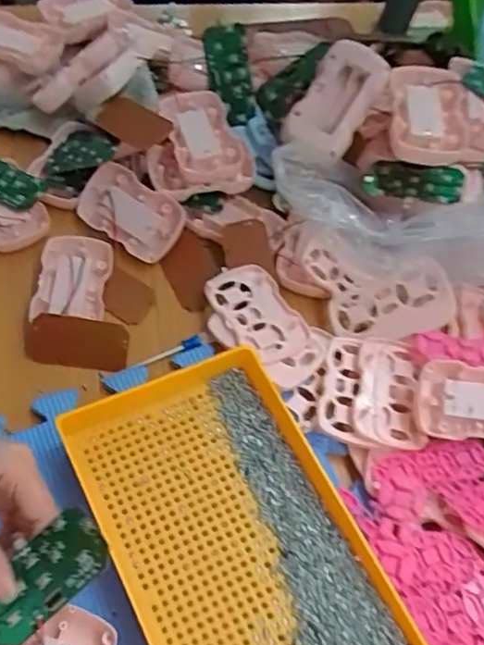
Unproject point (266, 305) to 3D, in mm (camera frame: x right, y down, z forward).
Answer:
(18, -11, 457)

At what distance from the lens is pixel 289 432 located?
1.277 feet

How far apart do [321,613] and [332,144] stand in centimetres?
35.2

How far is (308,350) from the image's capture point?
44.0 cm

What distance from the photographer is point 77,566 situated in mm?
253

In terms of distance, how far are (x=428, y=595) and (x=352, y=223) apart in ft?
0.867

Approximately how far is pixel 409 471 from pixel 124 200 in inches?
12.10

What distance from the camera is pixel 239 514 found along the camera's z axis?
0.363 meters

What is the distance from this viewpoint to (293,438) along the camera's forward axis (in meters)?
0.387

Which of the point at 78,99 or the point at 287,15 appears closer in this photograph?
the point at 78,99

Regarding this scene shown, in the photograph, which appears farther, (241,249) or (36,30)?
(36,30)

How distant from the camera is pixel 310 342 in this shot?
1.452ft

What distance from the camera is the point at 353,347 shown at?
0.450 m

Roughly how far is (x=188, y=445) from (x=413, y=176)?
0.933ft

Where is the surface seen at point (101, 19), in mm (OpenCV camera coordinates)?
(-139, -288, 587)

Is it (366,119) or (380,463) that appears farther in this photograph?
(366,119)

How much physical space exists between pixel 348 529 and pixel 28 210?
13.87 inches

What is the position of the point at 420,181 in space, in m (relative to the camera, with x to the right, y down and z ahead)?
(0.139, -0.107, 0.491)

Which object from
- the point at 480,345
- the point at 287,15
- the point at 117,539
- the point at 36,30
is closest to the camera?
the point at 117,539

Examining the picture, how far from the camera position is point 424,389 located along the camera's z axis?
1.376 ft

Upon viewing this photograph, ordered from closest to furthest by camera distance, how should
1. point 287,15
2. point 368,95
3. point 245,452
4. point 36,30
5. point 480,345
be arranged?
point 245,452, point 480,345, point 368,95, point 36,30, point 287,15

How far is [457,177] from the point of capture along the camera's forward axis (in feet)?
1.613

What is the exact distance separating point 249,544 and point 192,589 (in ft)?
0.154
